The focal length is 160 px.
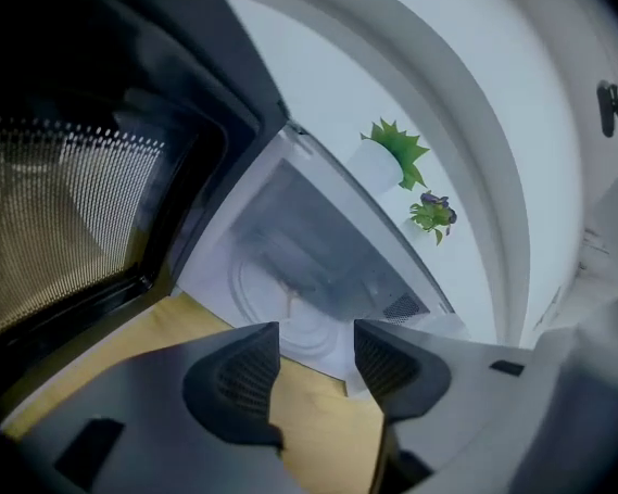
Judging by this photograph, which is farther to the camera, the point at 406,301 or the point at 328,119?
the point at 328,119

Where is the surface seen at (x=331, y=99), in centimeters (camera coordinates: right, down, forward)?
(5.7, -40.3, 35.2)

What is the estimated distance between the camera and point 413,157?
239 mm

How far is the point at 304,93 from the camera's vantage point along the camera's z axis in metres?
0.347

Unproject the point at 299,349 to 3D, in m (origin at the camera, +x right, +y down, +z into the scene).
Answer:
(-0.017, 0.158, 0.231)

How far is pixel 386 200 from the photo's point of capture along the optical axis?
362mm

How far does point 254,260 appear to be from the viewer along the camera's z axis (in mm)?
312

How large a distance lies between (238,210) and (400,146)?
0.921 feet

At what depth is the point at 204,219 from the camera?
0.131 meters

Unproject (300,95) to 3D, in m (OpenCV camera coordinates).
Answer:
(-0.029, -0.412, 0.349)

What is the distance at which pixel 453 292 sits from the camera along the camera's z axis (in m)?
0.564

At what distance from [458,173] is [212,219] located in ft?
2.282

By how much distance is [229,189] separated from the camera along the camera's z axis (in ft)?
0.418

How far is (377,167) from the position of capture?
245 millimetres

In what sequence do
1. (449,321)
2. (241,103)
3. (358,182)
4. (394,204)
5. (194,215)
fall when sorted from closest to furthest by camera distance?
1. (241,103)
2. (194,215)
3. (358,182)
4. (449,321)
5. (394,204)

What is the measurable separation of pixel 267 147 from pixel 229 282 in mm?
192

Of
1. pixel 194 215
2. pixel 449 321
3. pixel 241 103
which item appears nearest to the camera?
pixel 241 103

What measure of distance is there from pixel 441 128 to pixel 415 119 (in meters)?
0.104

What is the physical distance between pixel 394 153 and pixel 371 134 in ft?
0.206

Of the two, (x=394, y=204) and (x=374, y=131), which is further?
(x=394, y=204)

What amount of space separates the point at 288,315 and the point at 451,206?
0.611 meters

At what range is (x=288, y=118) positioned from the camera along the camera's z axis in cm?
11.1
